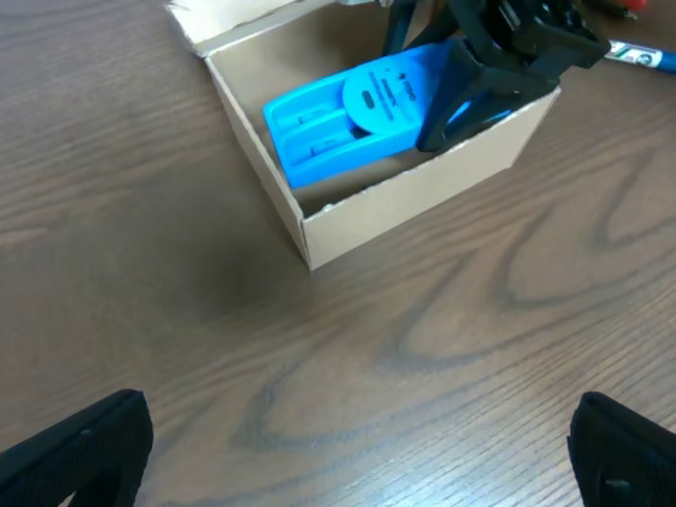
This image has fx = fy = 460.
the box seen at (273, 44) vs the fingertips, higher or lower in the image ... higher
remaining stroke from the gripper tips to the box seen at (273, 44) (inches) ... 11.1
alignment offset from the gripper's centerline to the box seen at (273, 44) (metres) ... left by 0.059; up by 0.064
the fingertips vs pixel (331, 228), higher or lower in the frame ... lower
